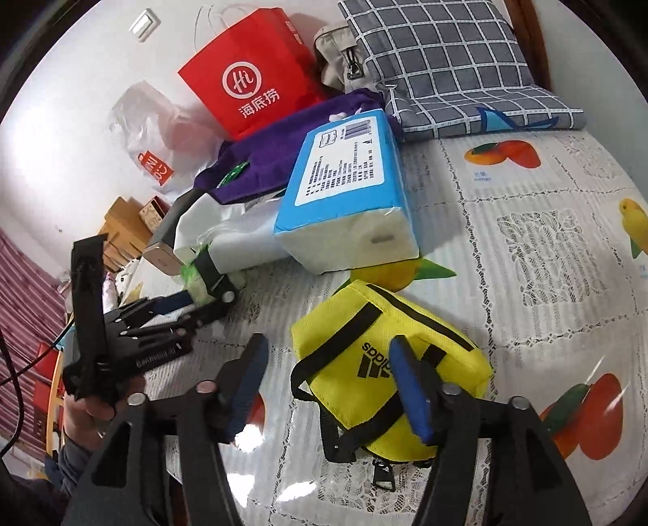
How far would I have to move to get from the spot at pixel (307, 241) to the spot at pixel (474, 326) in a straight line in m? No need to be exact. approximately 0.12m
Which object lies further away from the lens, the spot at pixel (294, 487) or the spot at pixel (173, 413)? the spot at pixel (294, 487)
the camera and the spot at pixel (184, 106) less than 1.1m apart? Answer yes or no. yes
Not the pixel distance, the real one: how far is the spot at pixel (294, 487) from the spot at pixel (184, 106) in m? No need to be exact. approximately 0.81m
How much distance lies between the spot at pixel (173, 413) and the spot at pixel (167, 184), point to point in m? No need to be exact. approximately 0.63m
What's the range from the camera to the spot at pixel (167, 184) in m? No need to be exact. approximately 0.50m
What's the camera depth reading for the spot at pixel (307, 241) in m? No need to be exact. approximately 0.17m
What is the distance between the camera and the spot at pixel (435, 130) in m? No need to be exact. approximately 0.22m
